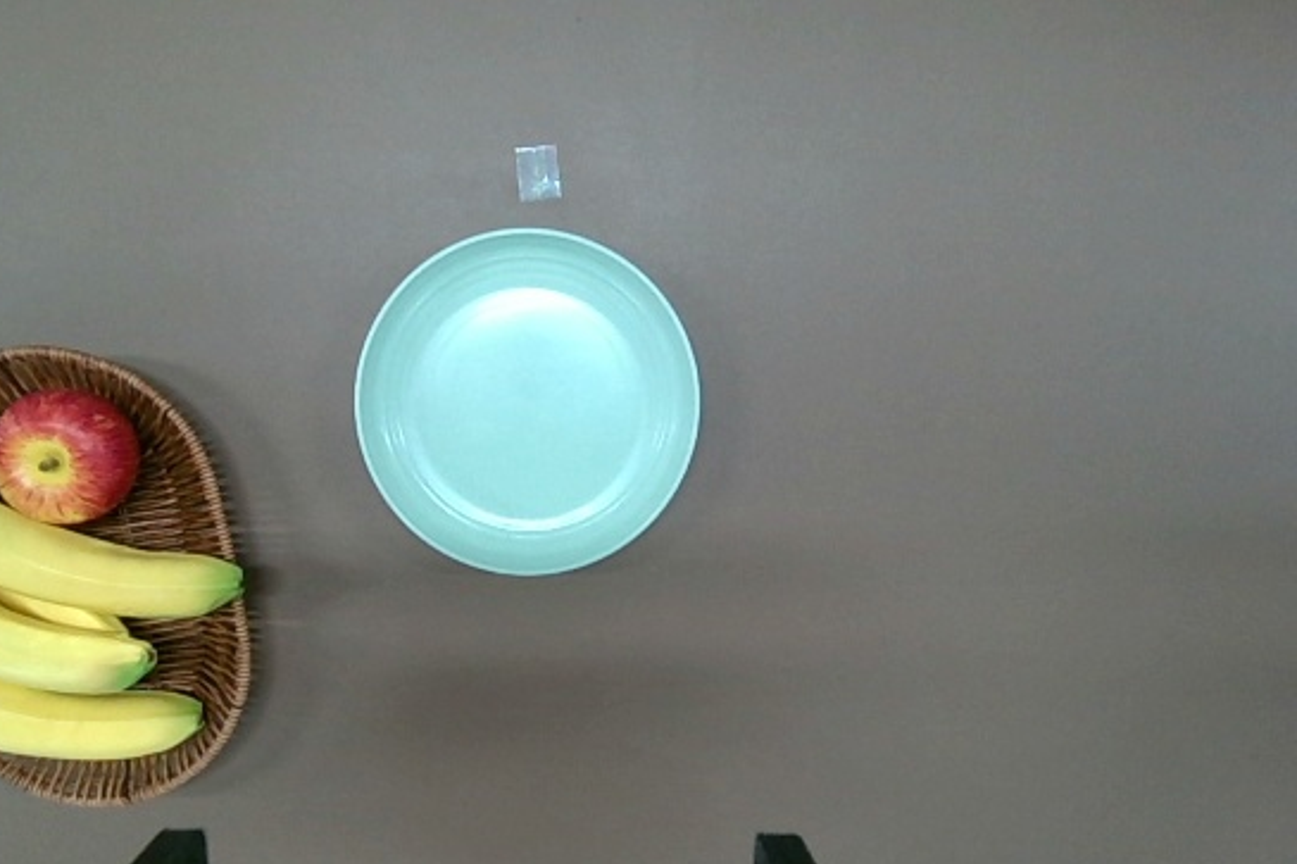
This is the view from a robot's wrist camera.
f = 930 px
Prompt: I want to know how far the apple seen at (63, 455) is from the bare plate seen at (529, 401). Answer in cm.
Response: 25.9

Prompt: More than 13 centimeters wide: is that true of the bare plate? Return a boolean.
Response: true

